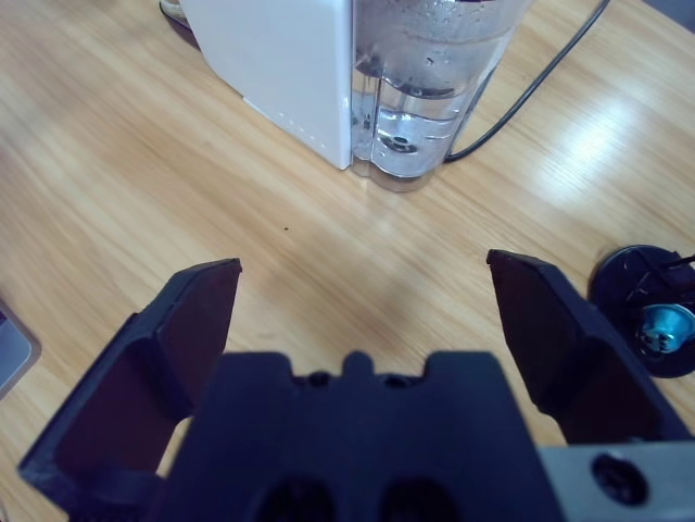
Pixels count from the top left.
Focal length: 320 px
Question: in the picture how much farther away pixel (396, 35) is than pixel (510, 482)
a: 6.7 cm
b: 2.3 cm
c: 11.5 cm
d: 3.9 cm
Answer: c: 11.5 cm

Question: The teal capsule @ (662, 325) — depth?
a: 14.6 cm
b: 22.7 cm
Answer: b: 22.7 cm

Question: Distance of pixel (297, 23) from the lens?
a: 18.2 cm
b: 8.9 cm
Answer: a: 18.2 cm

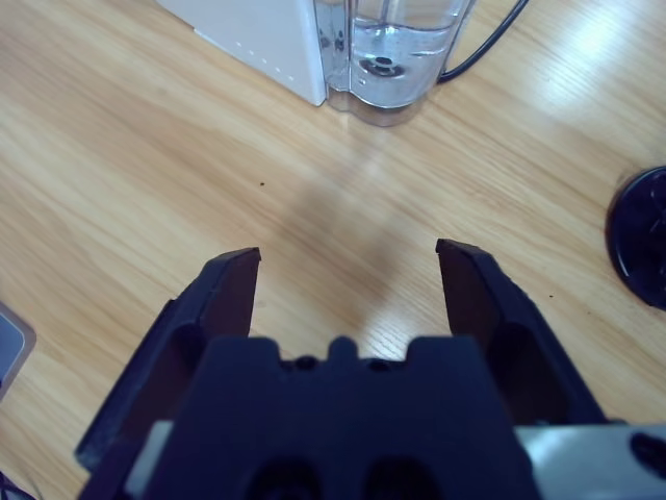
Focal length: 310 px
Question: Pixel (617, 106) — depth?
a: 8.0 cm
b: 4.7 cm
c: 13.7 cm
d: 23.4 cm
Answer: d: 23.4 cm

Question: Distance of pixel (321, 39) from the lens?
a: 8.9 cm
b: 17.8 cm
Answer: b: 17.8 cm

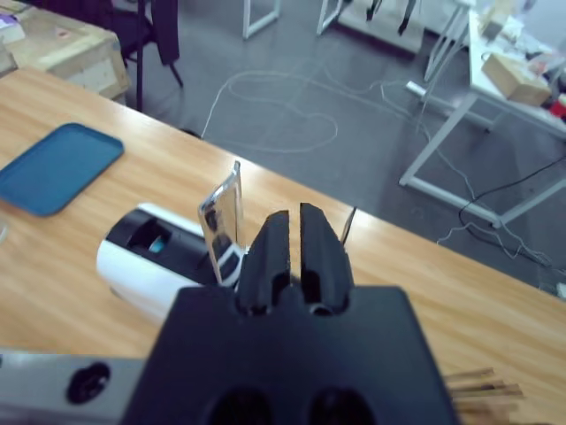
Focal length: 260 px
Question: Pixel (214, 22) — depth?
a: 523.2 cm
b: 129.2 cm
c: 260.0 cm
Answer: c: 260.0 cm

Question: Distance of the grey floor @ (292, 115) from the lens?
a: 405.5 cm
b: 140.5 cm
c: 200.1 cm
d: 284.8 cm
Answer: c: 200.1 cm

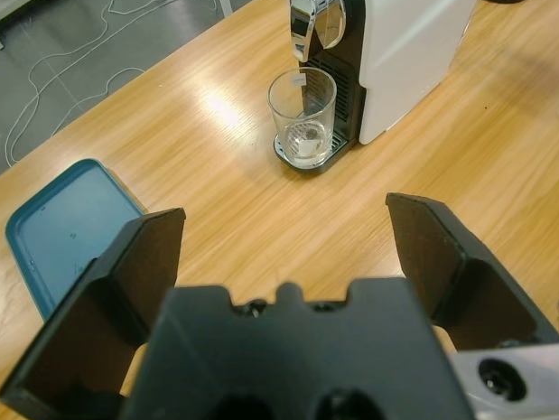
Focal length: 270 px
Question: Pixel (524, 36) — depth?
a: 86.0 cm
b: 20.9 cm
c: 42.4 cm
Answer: c: 42.4 cm

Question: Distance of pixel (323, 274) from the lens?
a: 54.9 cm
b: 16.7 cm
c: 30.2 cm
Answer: c: 30.2 cm

